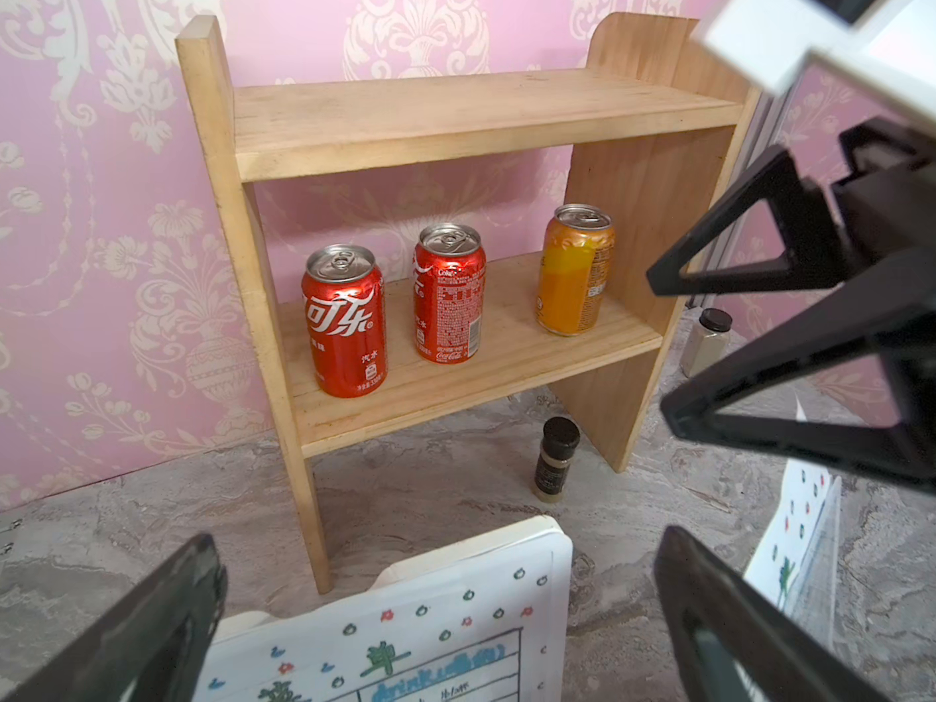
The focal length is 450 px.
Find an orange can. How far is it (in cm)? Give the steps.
Pixel: (579, 242)
Edges: (540, 263), (607, 276)
Size in pixels = √((607 - 540)² + (276 - 263)²) = 68 px
Real size ≈ 6.3 cm
Distance = focal length · real size / size in pixels = 450 · 6.3 / 68 = 41.7 cm
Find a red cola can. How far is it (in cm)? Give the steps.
Pixel: (341, 278)
Edges: (339, 244), (349, 397)
Size in pixels = √((349 - 339)² + (397 - 244)²) = 153 px
Real size ≈ 11.9 cm
Distance = focal length · real size / size in pixels = 450 · 11.9 / 153 = 35.0 cm
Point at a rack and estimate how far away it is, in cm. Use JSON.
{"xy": [654, 112], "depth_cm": 32.2}
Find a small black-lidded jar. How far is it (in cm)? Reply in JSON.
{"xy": [561, 435], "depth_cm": 50.5}
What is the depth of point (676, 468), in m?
0.60
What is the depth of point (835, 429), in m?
0.13
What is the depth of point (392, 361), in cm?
42.8
